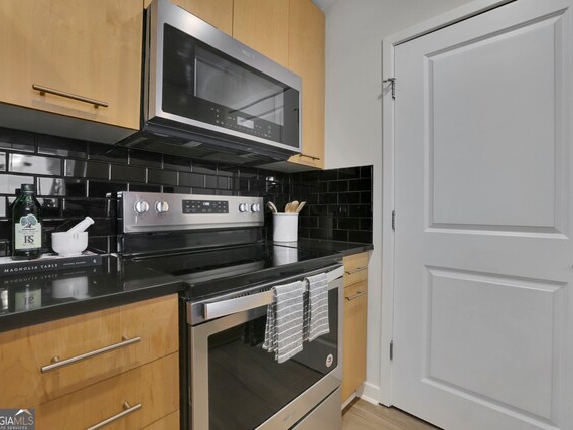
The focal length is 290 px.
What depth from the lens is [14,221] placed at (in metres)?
0.96

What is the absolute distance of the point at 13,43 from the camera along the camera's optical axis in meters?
0.80

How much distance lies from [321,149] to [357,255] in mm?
747

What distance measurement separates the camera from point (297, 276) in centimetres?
114

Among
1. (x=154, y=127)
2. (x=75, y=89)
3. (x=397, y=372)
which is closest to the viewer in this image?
(x=75, y=89)

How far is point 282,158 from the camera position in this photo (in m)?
1.59

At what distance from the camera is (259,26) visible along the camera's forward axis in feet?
4.75

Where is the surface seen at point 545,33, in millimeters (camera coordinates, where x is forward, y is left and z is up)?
(1203, -1103, 772)

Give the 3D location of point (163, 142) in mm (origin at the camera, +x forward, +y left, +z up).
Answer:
(1194, 502, 297)

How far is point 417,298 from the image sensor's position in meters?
1.57

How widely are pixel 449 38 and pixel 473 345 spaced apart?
153cm

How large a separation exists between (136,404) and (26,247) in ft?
2.06

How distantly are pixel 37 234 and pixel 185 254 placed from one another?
0.55 m

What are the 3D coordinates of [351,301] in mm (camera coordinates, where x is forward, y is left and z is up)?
(1586, -363, -478)

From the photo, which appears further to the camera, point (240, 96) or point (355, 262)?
point (355, 262)

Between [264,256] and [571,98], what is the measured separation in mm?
1431

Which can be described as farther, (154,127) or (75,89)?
(154,127)

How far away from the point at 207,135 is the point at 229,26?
532 mm

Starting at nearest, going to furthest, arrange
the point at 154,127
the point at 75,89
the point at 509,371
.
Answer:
the point at 75,89
the point at 154,127
the point at 509,371

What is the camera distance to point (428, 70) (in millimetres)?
1520

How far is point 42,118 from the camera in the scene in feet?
3.07

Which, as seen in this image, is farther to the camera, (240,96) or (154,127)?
(240,96)

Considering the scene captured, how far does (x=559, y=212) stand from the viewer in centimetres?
117
